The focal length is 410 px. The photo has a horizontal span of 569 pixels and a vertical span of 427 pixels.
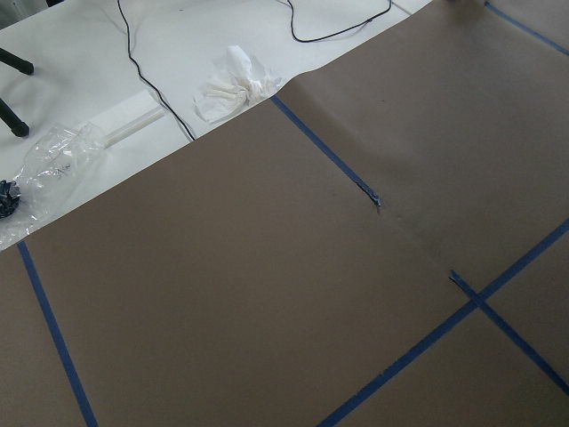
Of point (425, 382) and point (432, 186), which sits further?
point (432, 186)

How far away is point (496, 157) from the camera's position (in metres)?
0.535

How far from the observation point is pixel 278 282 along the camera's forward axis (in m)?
0.477

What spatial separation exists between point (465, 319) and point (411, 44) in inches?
17.24

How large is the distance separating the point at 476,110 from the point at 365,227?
244 mm

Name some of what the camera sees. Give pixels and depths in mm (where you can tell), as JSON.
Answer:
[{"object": "clear bag", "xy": [52, 169]}, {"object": "white tissue", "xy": [234, 82], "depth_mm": 784}]

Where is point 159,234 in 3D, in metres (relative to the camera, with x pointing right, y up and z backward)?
(-0.158, -0.023, -0.522)

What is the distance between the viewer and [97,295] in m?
0.488

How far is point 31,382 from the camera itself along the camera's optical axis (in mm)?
445

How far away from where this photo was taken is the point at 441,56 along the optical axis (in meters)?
0.636

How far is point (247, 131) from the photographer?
596 millimetres

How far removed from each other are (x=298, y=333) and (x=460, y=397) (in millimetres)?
170

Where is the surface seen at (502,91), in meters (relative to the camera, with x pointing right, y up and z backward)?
(0.311, 0.178, -0.590)

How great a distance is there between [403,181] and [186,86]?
0.489 meters

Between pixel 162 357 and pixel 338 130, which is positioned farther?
pixel 338 130

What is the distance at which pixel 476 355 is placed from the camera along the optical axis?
420 millimetres

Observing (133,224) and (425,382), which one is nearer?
(425,382)

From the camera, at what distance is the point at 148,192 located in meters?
0.556
